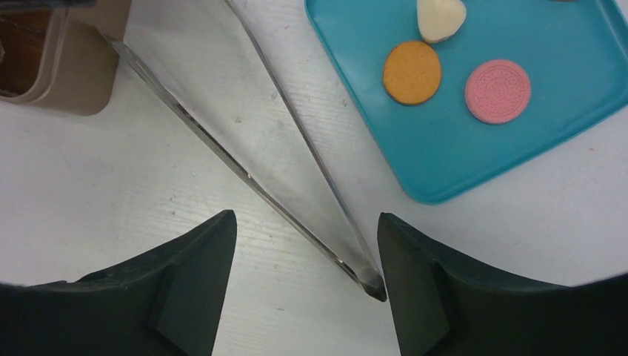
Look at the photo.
<question>The pink cookie at (x=498, y=90) or the orange cookie at (x=412, y=73): which is farther from the fingertips of the gripper?
(a) the orange cookie (b) the pink cookie</question>
<answer>(b) the pink cookie</answer>
<question>Judging by the picture, is the teal plate at (x=563, y=38) right of the gripper or left of it?
(a) left (b) right</question>
<answer>(b) right</answer>
